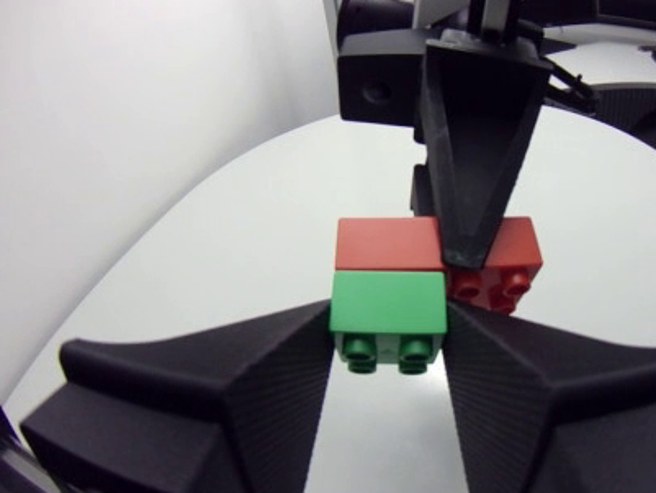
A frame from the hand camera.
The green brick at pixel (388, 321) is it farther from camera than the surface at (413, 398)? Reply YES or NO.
NO

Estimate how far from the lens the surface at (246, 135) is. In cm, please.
Its depth is about 89.8 cm.

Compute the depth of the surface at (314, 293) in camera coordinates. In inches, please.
Somewhere near 17.4 in.

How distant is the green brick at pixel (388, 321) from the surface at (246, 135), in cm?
They're about 88.6 cm apart.

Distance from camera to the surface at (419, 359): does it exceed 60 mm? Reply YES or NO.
YES

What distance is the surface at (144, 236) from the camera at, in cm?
The depth is 65.0 cm.

